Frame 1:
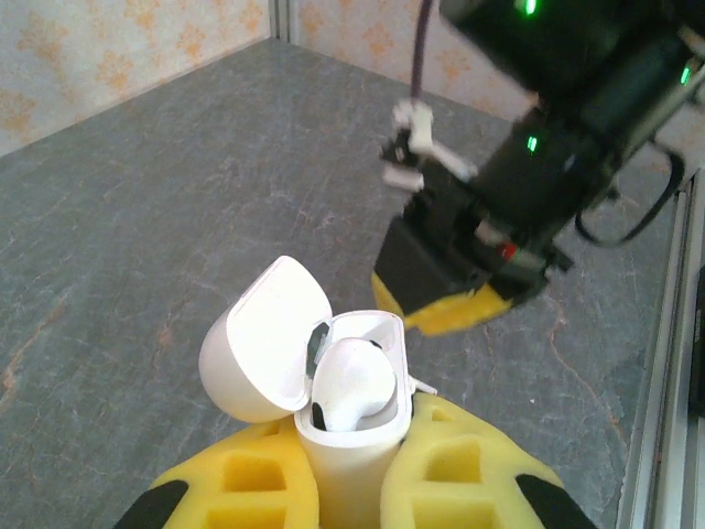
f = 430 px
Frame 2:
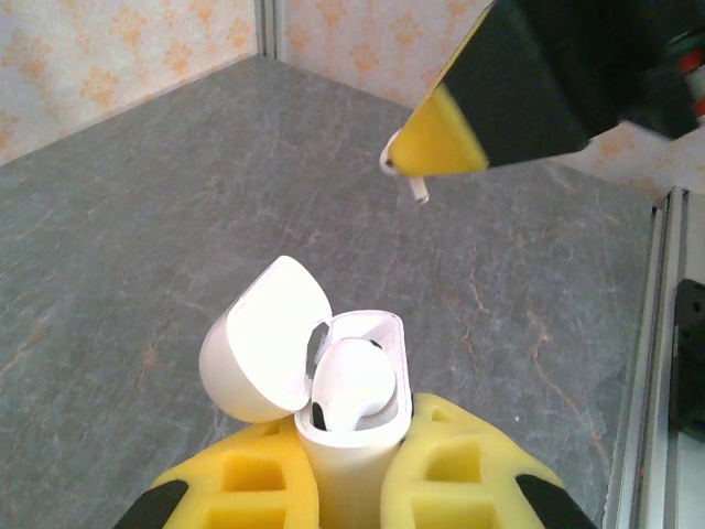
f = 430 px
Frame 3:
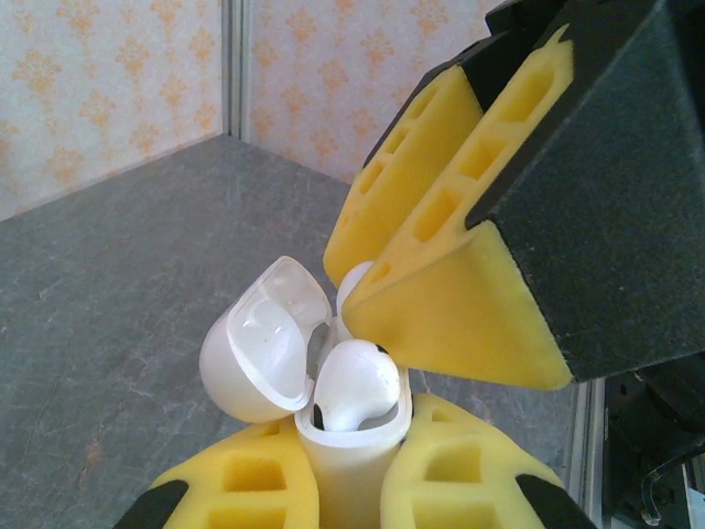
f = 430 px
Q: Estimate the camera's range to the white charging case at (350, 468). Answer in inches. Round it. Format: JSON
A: {"result_in": 3}
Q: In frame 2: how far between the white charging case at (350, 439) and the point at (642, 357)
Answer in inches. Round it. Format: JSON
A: {"result_in": 18}
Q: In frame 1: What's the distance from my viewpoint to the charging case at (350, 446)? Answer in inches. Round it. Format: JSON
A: {"result_in": 3}
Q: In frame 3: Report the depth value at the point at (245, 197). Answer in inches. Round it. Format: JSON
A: {"result_in": 27}
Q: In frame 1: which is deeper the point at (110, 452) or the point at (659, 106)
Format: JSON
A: {"result": "point at (110, 452)"}
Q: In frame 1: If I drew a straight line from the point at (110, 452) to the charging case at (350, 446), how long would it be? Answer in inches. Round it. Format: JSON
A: {"result_in": 12}
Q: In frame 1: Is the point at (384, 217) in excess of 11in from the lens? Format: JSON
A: {"result": true}
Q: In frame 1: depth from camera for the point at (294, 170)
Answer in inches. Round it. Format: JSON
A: {"result_in": 21}
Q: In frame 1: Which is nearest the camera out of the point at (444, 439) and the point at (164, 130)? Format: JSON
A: {"result": "point at (444, 439)"}
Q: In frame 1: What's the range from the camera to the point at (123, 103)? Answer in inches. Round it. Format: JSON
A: {"result_in": 24}
